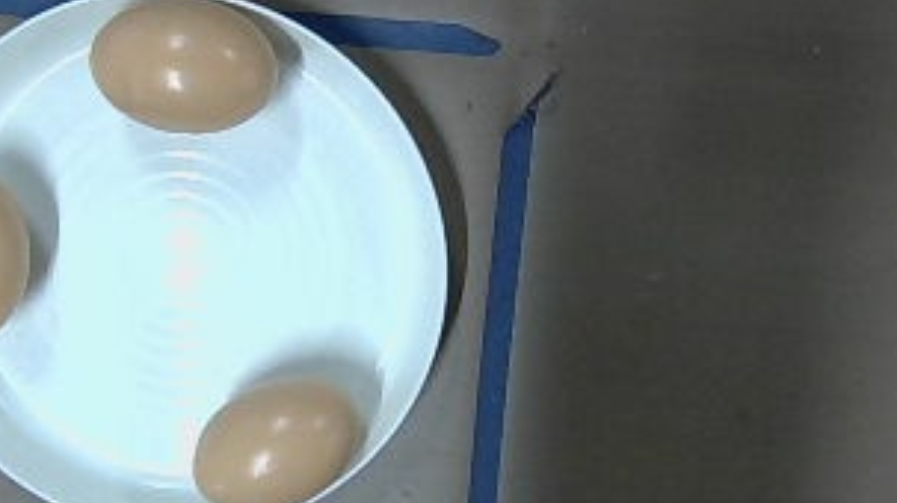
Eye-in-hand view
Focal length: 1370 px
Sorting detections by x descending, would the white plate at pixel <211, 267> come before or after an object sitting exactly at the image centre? After
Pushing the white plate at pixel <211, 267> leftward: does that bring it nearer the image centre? No
